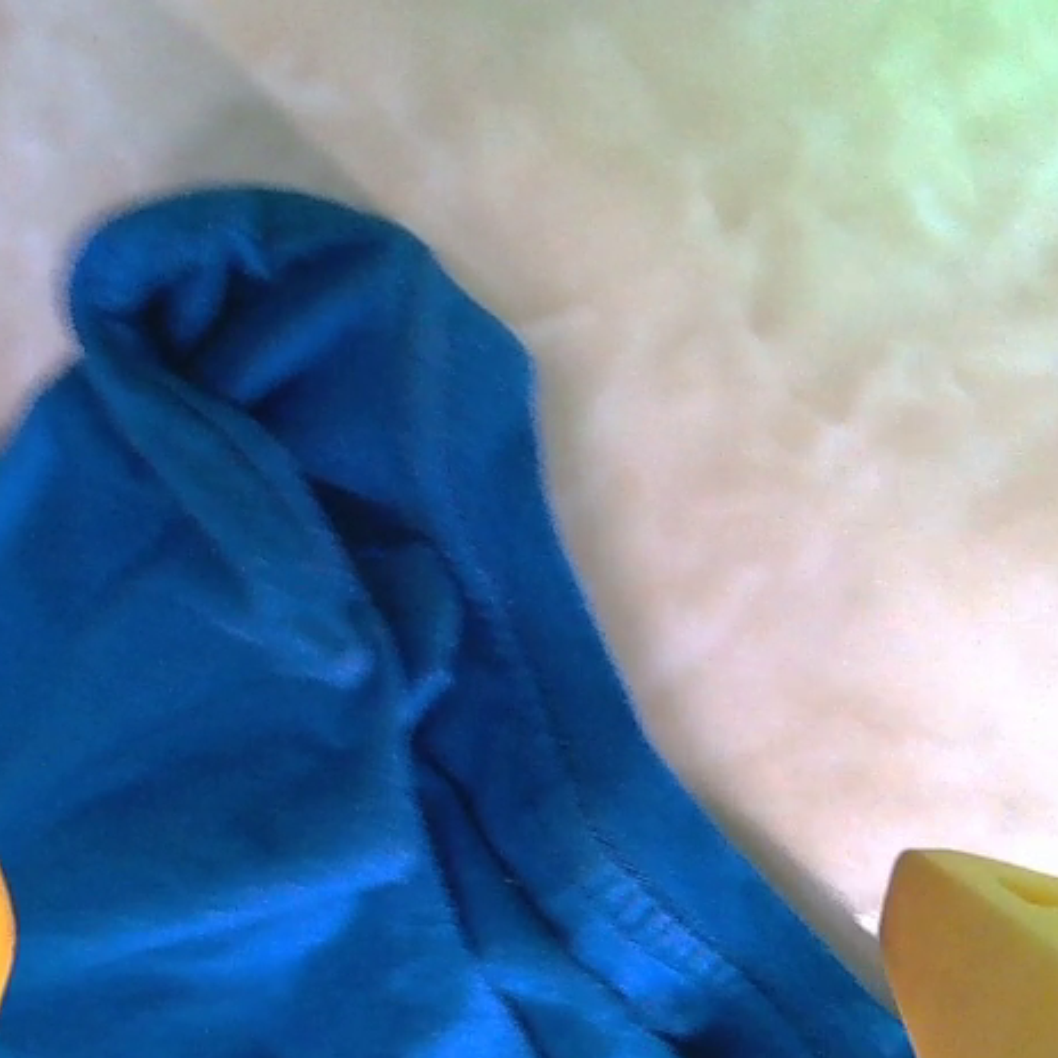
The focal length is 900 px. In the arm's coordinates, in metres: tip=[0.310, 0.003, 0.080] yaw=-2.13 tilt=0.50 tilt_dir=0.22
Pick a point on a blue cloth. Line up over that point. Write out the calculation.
Blue cloth: at (241, 652)
Spot straight below the gripper: (576, 734)
Offset right in the picture ≈ -0.053 m
Offset up in the picture ≈ 0.014 m
Picture right, in the arm's axes = (cos(yaw), sin(yaw)) = (cos(-2.13), sin(-2.13)) = (-0.531, -0.848)
Picture up, in the arm's axes = (-sin(yaw), cos(yaw)) = (0.848, -0.531)
Move = offset right × picture right + offset up × picture up = -0.053 × (-0.531, -0.848) + 0.014 × (0.848, -0.531) = (0.040, 0.038) m
New position = tip + move = (0.310, 0.003) + (0.040, 0.038) = (0.350, 0.041) m
Length of the move = √(0.040² + 0.038²) = 0.055 m
Already lined up (within 0.02 m)? 0.055 ≥ 0.02, so no
